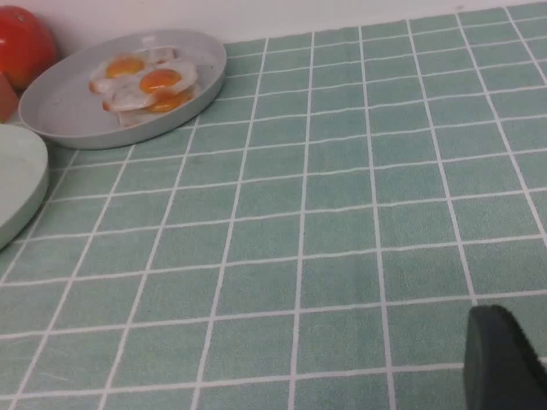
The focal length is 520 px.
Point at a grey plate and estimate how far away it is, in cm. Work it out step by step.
Position in the image: (62, 113)
Opposite edges: (25, 124), (226, 57)
Apparent size = √((226 - 25)² + (124 - 57)²) = 212 px
True size ≈ 18.6 cm
Distance from the camera = focal length · true size / apparent size = 520 · 18.6 / 212 = 45.6 cm
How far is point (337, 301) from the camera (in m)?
0.294
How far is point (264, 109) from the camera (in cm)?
45.4
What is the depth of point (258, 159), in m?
0.403
